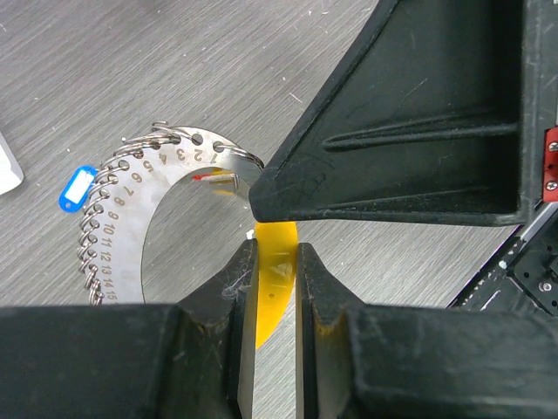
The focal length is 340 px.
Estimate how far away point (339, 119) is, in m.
0.097
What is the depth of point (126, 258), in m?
0.147
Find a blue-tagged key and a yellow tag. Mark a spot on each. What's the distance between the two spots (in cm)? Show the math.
Blue-tagged key: at (72, 198), depth ≈ 32.3 cm
Yellow tag: at (277, 237), depth ≈ 13.9 cm
Difference across the image ≈ 19.8 cm
Depth difference = 32.3 − 13.9 = 18.4 cm
Straight-line distance = √(difference across the image² + depth difference²) = √(19.8² + 18.4²) = 27.0 cm
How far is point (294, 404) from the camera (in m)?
0.318
